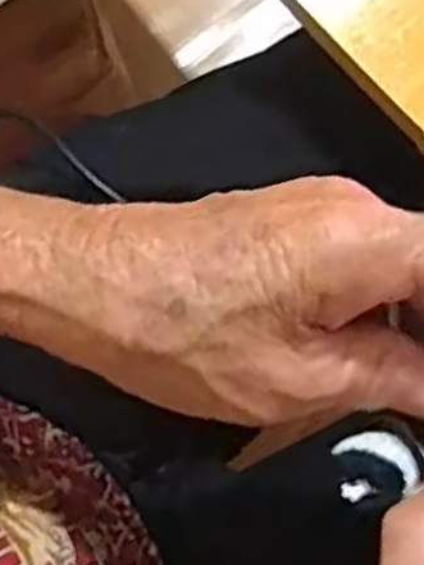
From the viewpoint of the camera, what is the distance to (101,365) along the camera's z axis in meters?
0.257

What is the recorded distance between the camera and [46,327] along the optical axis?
257mm

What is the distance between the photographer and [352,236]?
9.48 inches

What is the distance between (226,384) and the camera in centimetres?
24.7

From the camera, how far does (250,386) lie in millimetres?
247

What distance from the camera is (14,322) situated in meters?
0.258

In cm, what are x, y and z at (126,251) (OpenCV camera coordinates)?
(-2.2, -0.9, 25.3)

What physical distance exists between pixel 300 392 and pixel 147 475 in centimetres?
18.0

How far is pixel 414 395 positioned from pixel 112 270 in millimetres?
90

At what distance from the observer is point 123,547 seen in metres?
0.337

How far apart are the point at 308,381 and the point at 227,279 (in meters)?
0.034

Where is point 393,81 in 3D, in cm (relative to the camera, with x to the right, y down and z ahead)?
(6.5, -7.1, 33.2)

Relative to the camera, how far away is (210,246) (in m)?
0.250

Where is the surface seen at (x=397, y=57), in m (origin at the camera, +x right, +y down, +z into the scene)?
(0.067, -0.081, 0.334)

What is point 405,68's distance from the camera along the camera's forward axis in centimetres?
33.3
